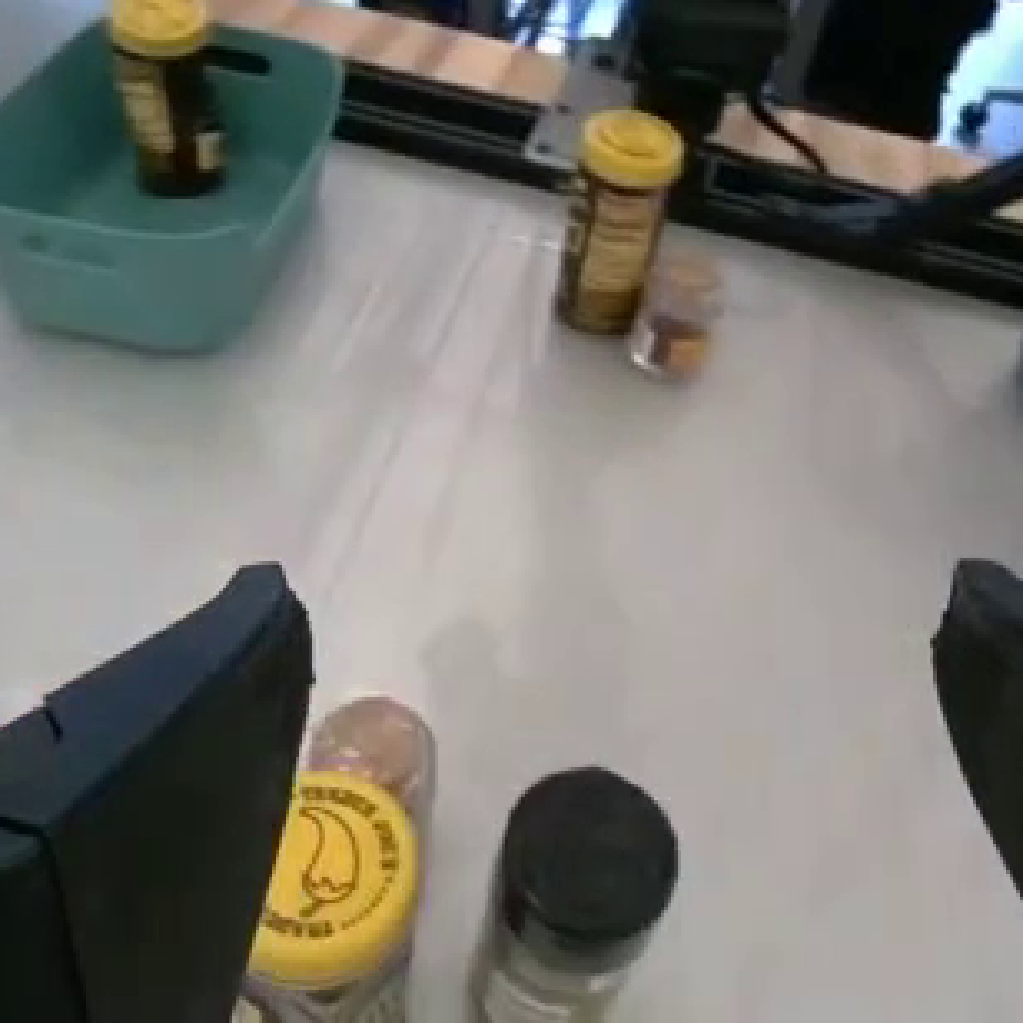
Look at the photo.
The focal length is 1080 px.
Q: Grasp planning: width of the black lid @ (589, 845)? Give it in mm. Number only.
A: 45
Q: How far does the yellow lid @ (340, 858) lie from the point of view of this shot? Give it in mm. Number only.
A: 254
Q: Depth reading at the black lid @ (589, 845)? Give it in mm. Number only.
A: 273
